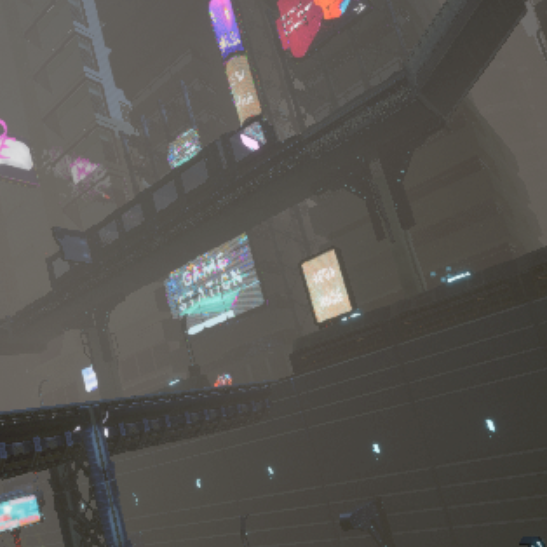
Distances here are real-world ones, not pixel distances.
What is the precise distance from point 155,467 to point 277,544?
1010cm

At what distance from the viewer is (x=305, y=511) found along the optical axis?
2912cm

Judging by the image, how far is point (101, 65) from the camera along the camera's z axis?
69.5 m

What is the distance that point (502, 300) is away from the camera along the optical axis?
85.2ft

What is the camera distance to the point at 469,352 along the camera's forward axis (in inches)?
1014

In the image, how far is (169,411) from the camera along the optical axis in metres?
24.2

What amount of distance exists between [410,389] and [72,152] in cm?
5460

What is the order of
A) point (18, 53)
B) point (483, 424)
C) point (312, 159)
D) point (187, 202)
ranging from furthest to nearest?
point (18, 53) > point (187, 202) > point (312, 159) > point (483, 424)

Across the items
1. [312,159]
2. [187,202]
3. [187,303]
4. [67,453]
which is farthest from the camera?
[187,303]

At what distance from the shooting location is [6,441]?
1765 cm

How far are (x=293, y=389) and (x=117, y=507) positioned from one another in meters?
12.9

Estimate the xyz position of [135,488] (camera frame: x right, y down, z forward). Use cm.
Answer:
(-974, 1510, 3646)

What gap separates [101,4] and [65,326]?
3268cm

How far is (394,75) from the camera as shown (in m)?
29.9

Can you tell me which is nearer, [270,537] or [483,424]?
[483,424]

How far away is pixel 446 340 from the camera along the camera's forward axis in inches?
1036

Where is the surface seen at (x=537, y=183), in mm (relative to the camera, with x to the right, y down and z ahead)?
(33917, -10838, 79789)

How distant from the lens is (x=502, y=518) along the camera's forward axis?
79.2 feet

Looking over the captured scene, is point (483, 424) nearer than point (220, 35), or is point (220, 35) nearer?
point (483, 424)

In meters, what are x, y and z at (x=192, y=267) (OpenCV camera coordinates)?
(-7.23, -0.29, 48.77)

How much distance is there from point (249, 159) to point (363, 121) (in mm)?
6914

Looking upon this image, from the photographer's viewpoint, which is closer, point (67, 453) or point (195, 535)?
point (67, 453)

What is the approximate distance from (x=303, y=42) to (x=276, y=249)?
1458 centimetres
